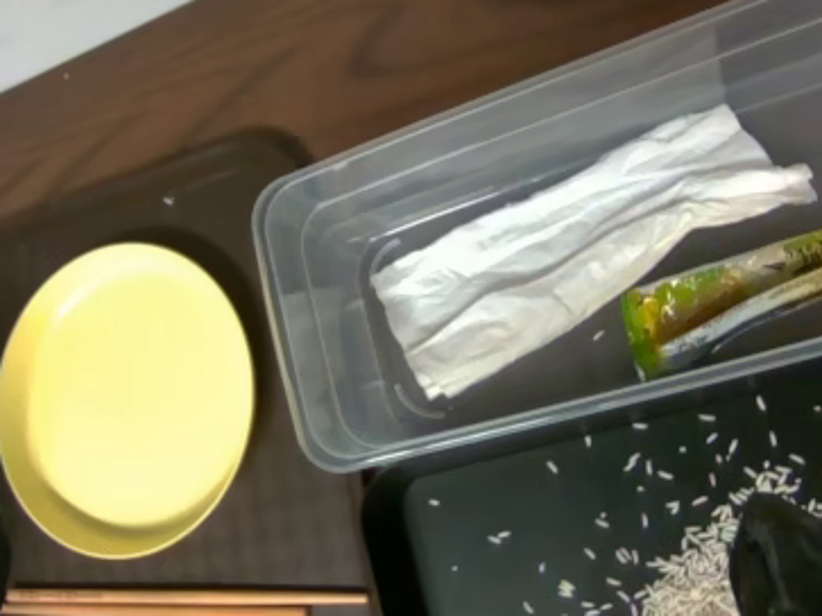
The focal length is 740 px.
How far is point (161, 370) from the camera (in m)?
0.450
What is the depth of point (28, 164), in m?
0.521
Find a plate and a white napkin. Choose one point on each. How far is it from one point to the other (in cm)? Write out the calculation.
Plate: pixel (123, 390), depth ≈ 45.9 cm
White napkin: pixel (485, 293), depth ≈ 37.7 cm
Gap in the image plane ≈ 22.1 cm
Depth gap = 45.9 − 37.7 = 8.2 cm
Distance = √(gap in the image plane² + depth gap²) = √(22.1² + 8.2²) = 23.6 cm
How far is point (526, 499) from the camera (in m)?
0.368
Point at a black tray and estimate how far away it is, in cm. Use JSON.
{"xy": [460, 580], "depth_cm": 37.3}
